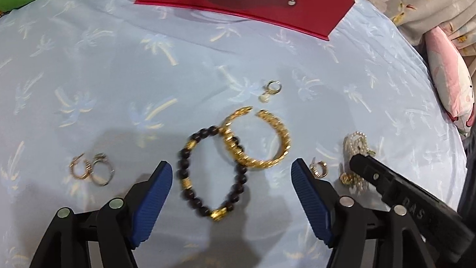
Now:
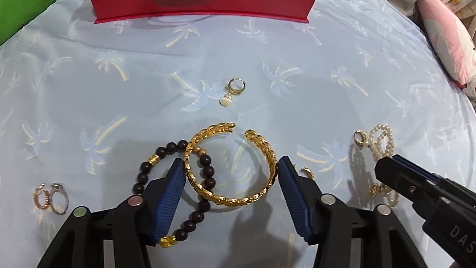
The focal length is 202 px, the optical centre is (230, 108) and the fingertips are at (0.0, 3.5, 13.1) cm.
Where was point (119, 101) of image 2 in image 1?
[169, 83]
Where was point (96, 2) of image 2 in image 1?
out of view
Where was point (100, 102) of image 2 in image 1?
[150, 81]
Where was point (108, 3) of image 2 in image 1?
out of view
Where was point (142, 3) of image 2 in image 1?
out of view
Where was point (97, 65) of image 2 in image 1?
[143, 46]
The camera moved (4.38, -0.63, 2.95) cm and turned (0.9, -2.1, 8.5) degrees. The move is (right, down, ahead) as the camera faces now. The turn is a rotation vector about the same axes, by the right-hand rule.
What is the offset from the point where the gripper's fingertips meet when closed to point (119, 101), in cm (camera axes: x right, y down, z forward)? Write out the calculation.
Same point in image 1: (169, 83)
Lens distortion: too large to triangulate
Depth by eye ≈ 15.7 cm
Right of the camera ≈ -9.7 cm
Down from the camera ≈ -0.6 cm
From the fingertips = (right, down, depth) - fingertips = (-9.7, -0.6, 15.7) - (0.0, 3.5, 13.1) = (-9.7, -4.1, 2.6) cm
Between the fingers? no
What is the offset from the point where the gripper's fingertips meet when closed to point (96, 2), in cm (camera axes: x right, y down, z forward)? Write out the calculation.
Same point in image 1: out of view, so can't triangulate
Depth by eye ≈ 20.4 cm
Right of the camera ≈ -18.4 cm
Down from the camera ≈ -14.6 cm
From the fingertips = (right, down, depth) - fingertips = (-18.4, -14.6, 20.4) - (0.0, 3.5, 13.1) = (-18.4, -18.1, 7.3) cm
Between the fingers? no
